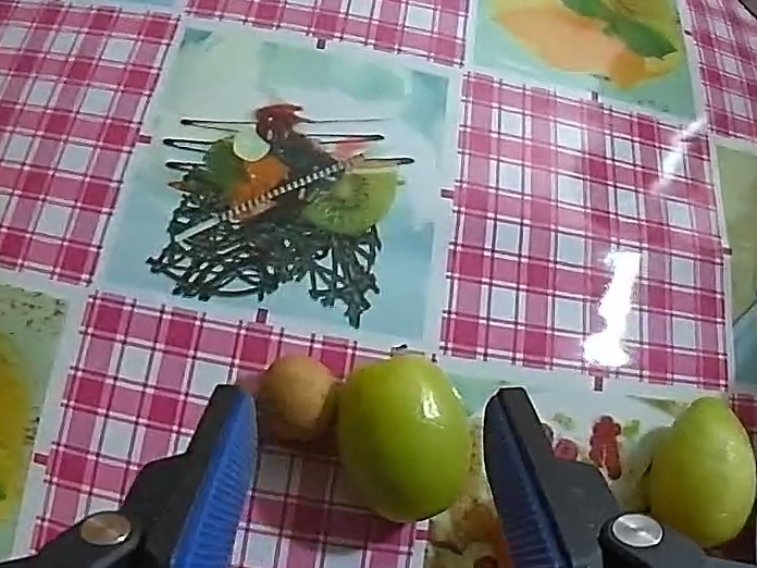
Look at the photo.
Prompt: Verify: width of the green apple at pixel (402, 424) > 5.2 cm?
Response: no

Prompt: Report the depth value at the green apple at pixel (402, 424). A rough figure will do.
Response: ~18 cm

